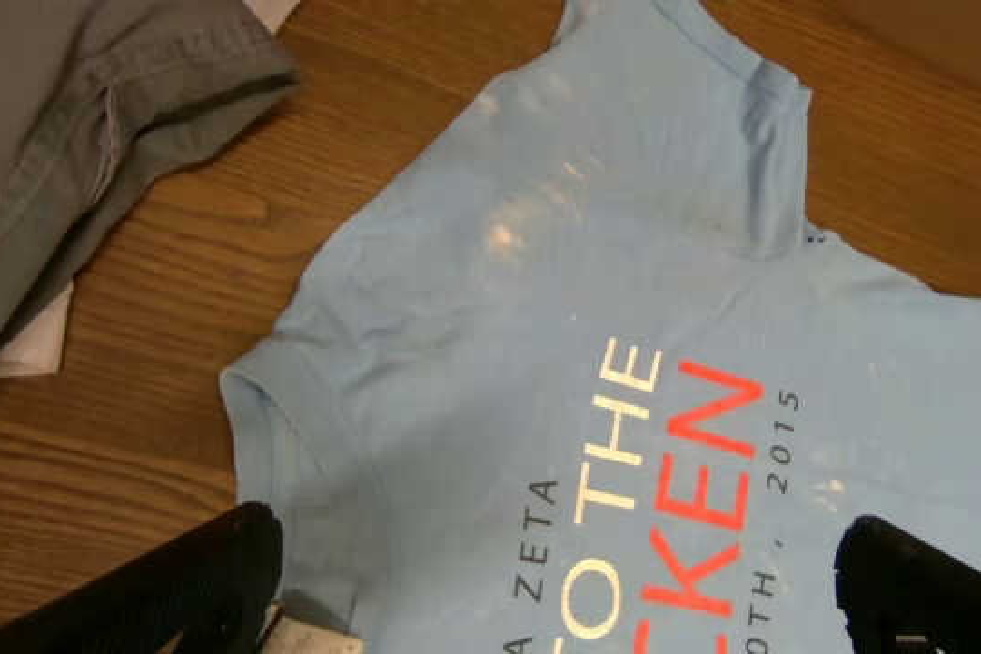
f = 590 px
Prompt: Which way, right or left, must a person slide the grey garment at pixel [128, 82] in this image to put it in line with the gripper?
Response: right

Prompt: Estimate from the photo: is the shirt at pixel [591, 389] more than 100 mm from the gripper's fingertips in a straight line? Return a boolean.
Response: true

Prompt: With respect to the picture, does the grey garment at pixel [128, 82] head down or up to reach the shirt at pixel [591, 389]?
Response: down

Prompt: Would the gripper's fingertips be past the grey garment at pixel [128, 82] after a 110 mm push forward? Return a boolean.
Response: false

